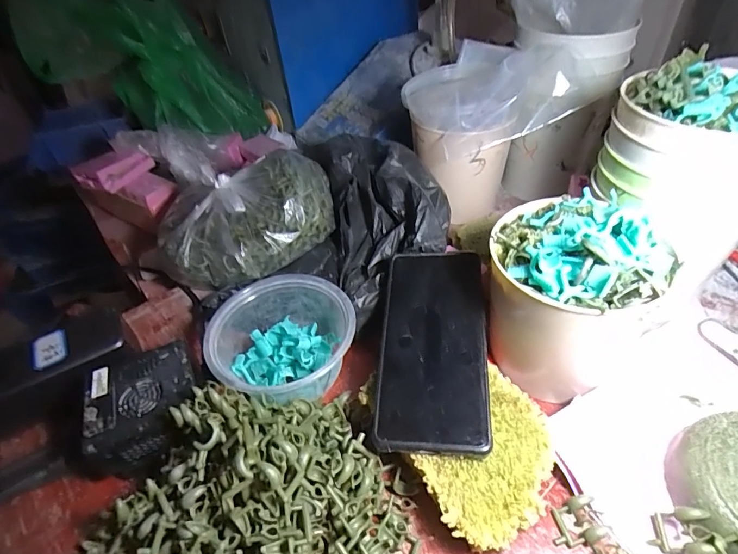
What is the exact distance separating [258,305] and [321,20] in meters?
0.517

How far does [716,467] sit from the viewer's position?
0.846 ft

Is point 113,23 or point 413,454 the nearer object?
point 413,454

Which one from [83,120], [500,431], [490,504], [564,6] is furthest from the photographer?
[83,120]

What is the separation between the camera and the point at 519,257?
0.286 m

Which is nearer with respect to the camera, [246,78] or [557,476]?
[557,476]

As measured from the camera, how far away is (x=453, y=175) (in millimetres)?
454

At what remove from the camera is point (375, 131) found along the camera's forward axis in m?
0.586

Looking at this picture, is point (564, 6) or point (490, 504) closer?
point (490, 504)

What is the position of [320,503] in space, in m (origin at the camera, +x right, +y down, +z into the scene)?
(-0.031, 0.144, 0.270)

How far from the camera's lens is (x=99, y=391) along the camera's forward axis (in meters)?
0.320

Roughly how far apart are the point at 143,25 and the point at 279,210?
400 millimetres

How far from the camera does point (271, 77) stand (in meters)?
0.742

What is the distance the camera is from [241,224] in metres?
0.428

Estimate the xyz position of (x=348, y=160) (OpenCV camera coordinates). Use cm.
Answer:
(-2.2, -12.5, 45.4)

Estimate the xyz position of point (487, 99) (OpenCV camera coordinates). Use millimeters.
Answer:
(110, -165, 392)

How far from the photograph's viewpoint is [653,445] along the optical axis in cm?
30.1

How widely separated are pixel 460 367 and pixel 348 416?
0.319 ft

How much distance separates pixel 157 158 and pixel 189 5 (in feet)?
1.168

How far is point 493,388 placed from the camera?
0.997 ft

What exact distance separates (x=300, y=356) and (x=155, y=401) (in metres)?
0.109

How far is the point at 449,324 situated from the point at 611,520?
0.515ft

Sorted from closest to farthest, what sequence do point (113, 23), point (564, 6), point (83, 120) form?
point (564, 6), point (113, 23), point (83, 120)
